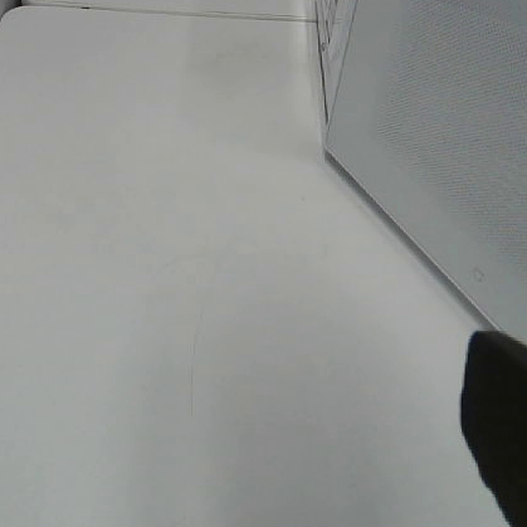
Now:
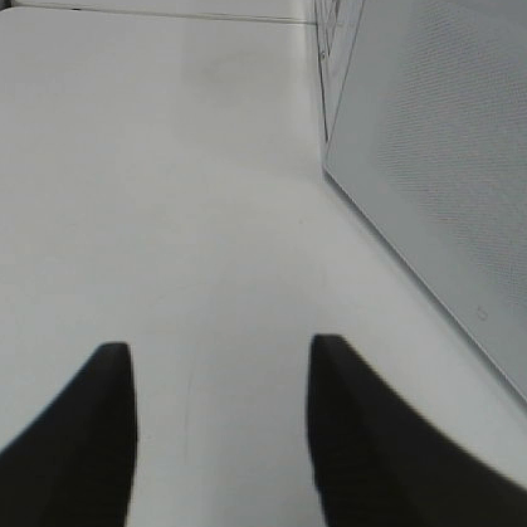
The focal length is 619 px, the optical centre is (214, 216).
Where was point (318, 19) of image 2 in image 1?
[318, 16]
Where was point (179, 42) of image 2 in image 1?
[184, 37]
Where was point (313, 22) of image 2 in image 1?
[314, 19]
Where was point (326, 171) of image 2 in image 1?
[327, 151]
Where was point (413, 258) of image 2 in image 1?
[412, 230]
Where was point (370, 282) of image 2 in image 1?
[370, 253]
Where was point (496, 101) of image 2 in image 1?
[488, 61]
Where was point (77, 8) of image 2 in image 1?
[85, 6]
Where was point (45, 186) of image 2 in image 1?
[54, 165]
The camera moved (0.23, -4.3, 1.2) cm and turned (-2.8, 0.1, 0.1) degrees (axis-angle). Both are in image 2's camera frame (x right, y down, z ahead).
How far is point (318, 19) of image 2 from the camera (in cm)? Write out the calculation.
In image 1: (318, 16)
Lens distortion: small
With the camera's turn undone = (318, 16) rotated by (2.8, -0.1, -0.1) degrees = (318, -18)
Parallax in y = -18 - 19 = -37 px
Pixels from centre = -18 - 216 = -234 px
Depth = (focal length · move down - pixels from centre · move ahead) / parallax = (619 · (-4.3) - (-234) · 1.2) / (-37) = (-2661.7 - (-280.8)) / (-37) = -2380.9 / (-37) = 64.3 cm
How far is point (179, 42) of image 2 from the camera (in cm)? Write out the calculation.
In image 1: (184, 37)
Lens distortion: small
With the camera's turn undone = (184, 37) rotated by (2.8, -0.1, -0.1) degrees = (182, 4)
Parallax in y = 4 - 42 = -38 px
Pixels from centre = 4 - 216 = -212 px
Depth = (focal length · move down - pixels from centre · move ahead) / parallax = (619 · (-4.3) - (-212) · 1.2) / (-38) = (-2661.7 - (-254.4)) / (-38) = -2407.3 / (-38) = 63.4 cm
